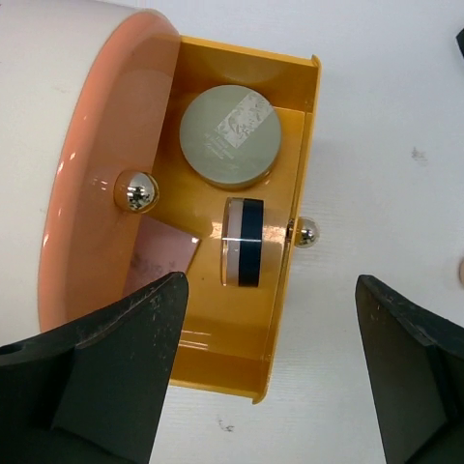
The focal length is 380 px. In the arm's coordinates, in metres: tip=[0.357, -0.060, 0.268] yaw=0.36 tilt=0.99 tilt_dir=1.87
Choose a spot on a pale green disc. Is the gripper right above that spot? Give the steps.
Pale green disc: pixel (229, 135)
Where the gripper would land: (262, 279)
Gap right in the picture ≈ -0.026 m
Gap up in the picture ≈ 0.105 m
Picture right, in the arm's axes = (cos(yaw), sin(yaw)) = (cos(0.36), sin(0.36)) = (0.936, 0.352)
Picture up, in the arm's axes = (-sin(yaw), cos(yaw)) = (-0.352, 0.936)
Move = gap right · picture right + gap up · picture up = -0.026 · (0.936, 0.352) + 0.105 · (-0.352, 0.936) = (-0.061, 0.089) m
Goal = tip + move = (0.357, -0.060) + (-0.061, 0.089) = (0.296, 0.029) m
Length of the move = √((-0.061)² + 0.089²) = 0.108 m
Lined up (within 0.02 m)? 0.108 ≥ 0.02, so no
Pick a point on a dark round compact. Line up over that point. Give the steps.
Dark round compact: pixel (243, 242)
Where the gripper would land: (262, 279)
Gap right in the picture ≈ -0.014 m
Gap up in the picture ≈ 0.023 m
Picture right, in the arm's axes = (cos(yaw), sin(yaw)) = (cos(0.36), sin(0.36)) = (0.936, 0.352)
Picture up, in the arm's axes = (-sin(yaw), cos(yaw)) = (-0.352, 0.936)
Move = gap right · picture right + gap up · picture up = -0.014 · (0.936, 0.352) + 0.023 · (-0.352, 0.936) = (-0.021, 0.017) m
Goal = tip + move = (0.357, -0.060) + (-0.021, 0.017) = (0.336, -0.043) m
Length of the move = √((-0.021)² + 0.017²) = 0.027 m
Lined up to begin with (within 0.02 m)? 0.027 ≥ 0.02, so no
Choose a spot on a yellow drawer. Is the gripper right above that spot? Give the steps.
Yellow drawer: pixel (289, 145)
Where the gripper would land: (262, 279)
Gap right in the picture ≈ 0.022 m
Gap up in the picture ≈ 0.108 m
Picture right, in the arm's axes = (cos(yaw), sin(yaw)) = (cos(0.36), sin(0.36)) = (0.936, 0.352)
Picture up, in the arm's axes = (-sin(yaw), cos(yaw)) = (-0.352, 0.936)
Move = gap right · picture right + gap up · picture up = 0.022 · (0.936, 0.352) + 0.108 · (-0.352, 0.936) = (-0.017, 0.109) m
Goal = tip + move = (0.357, -0.060) + (-0.017, 0.109) = (0.340, 0.049) m
Length of the move = √((-0.017)² + 0.109²) = 0.110 m
Lined up (within 0.02 m)? 0.110 ≥ 0.02, so no
